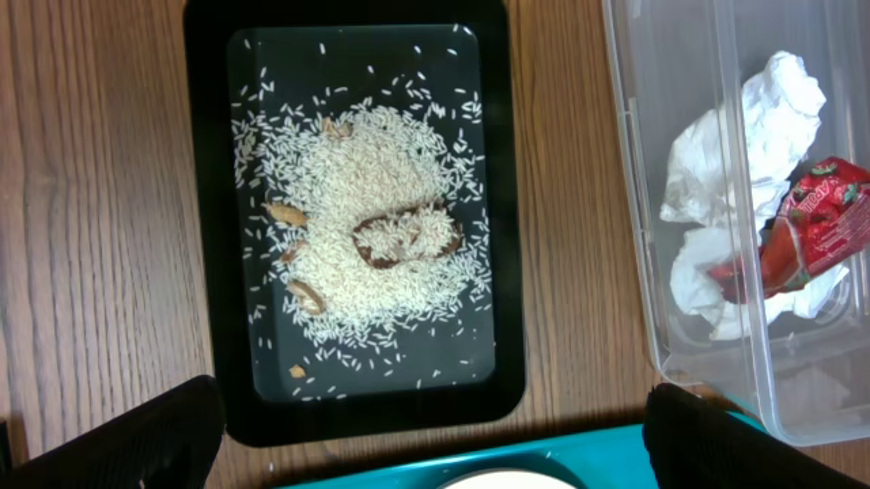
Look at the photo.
the red wrapper separation from fingertips - 33.9 cm
